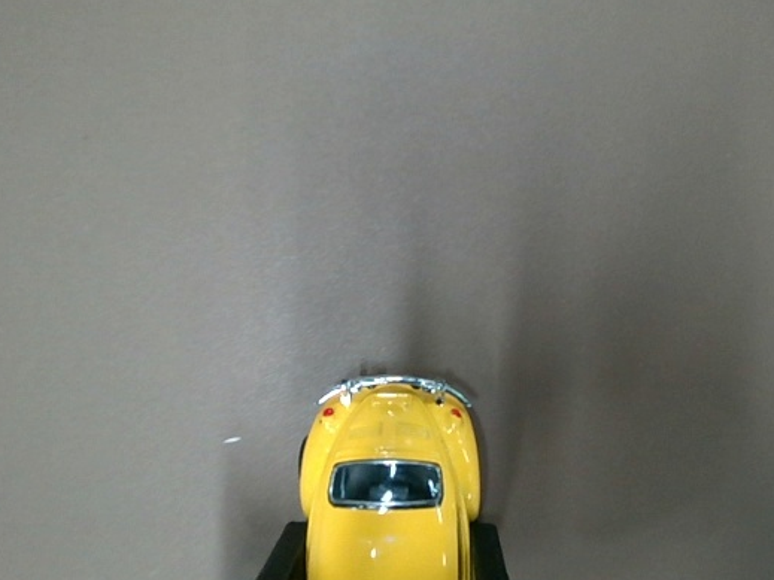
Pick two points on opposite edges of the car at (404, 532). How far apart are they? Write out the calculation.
Physical size ≈ 3.9 cm
Edges: (307, 532), (469, 532)
Size in the image = 469 − 307 = 162 px
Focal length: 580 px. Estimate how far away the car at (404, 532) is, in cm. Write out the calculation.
Depth = focal length × physical size / size in the image = 580 × 3.9 / 162 = 14.0 cm
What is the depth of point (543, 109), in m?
0.160
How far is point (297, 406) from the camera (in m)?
0.163
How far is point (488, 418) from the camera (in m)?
0.164
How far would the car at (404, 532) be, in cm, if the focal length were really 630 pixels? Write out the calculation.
Depth = focal length × physical size / size in the image = 630 × 3.9 / 162 = 15.2 cm
